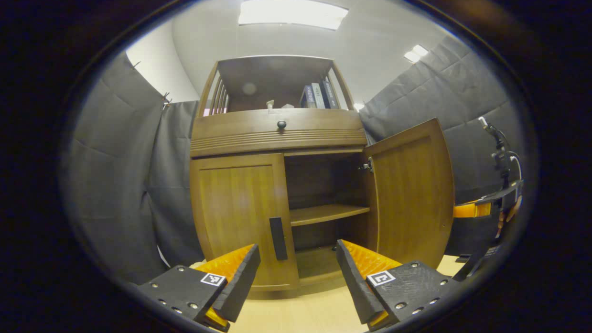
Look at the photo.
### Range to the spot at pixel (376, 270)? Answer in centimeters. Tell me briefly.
7.0 centimetres from the camera.

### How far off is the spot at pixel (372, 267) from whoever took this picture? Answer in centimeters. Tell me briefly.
7.5 centimetres or so.

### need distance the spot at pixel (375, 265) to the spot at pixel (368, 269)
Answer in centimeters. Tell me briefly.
Straight line: 0.8 centimetres.

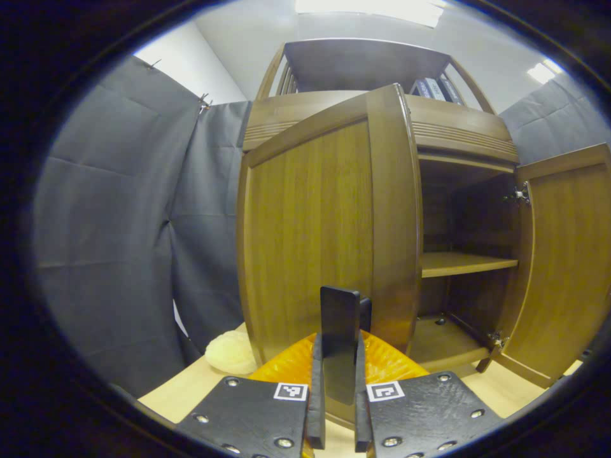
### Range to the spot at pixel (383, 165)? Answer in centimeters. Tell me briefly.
11.2 centimetres from the camera.

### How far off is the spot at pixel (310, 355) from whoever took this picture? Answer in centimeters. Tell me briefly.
8.8 centimetres or so.

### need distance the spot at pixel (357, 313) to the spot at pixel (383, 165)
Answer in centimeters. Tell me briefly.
Straight line: 9.8 centimetres.

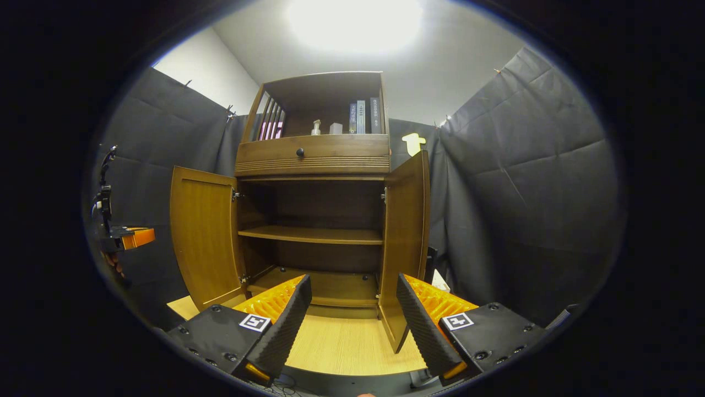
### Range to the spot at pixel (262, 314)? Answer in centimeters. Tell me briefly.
7.3 centimetres from the camera.

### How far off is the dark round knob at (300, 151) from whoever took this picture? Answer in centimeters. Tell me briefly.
52.3 centimetres or so.

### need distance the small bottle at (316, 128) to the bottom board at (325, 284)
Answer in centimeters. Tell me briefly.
Straight line: 83.5 centimetres.

